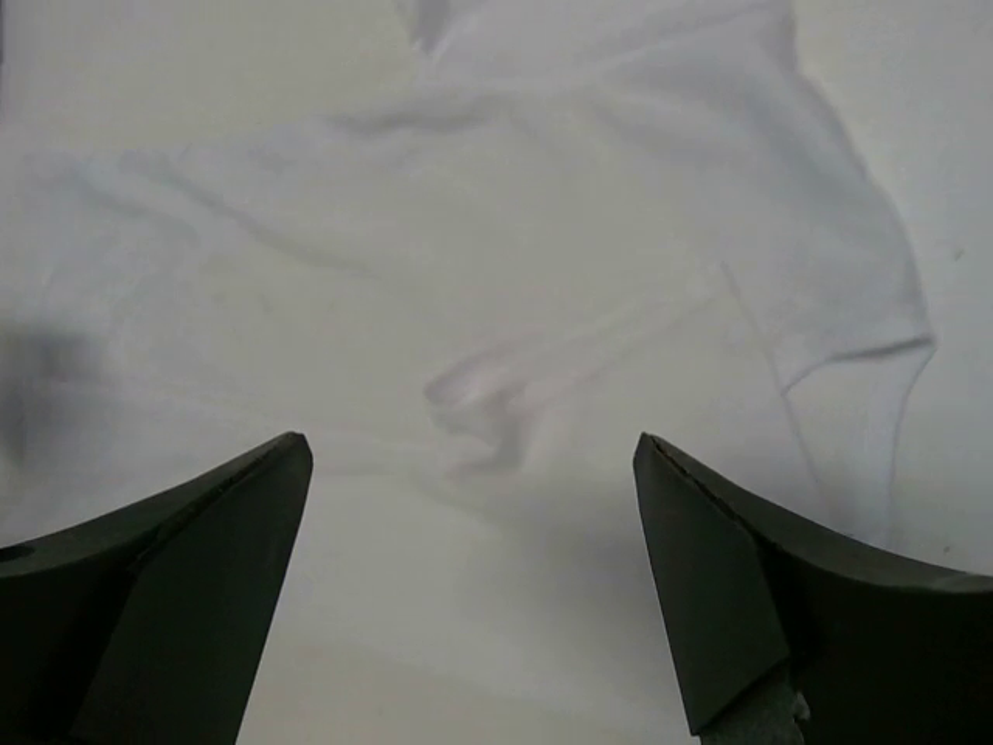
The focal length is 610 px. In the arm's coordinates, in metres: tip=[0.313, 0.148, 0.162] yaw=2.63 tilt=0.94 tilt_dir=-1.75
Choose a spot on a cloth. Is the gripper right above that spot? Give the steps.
Cloth: pixel (612, 232)
Where the gripper would land: (612, 413)
Gap right in the picture ~ 0.000 m
Gap up in the picture ~ 0.085 m
Picture right, in the arm's axes = (cos(yaw), sin(yaw)) = (cos(2.63), sin(2.63)) = (-0.872, 0.490)
Picture up, in the arm's axes = (-sin(yaw), cos(yaw)) = (-0.490, -0.872)
Move = gap right * picture right + gap up * picture up = 0.000 * (-0.872, 0.490) + 0.085 * (-0.490, -0.872) = (-0.042, -0.074) m
Goal = tip + move = (0.313, 0.148) + (-0.042, -0.074) = (0.271, 0.074) m
Length of the move = sqrt((-0.042)**2 + (-0.074)**2) = 0.085 m
Lined up (within 0.02 m)? 0.085 >= 0.02, so no
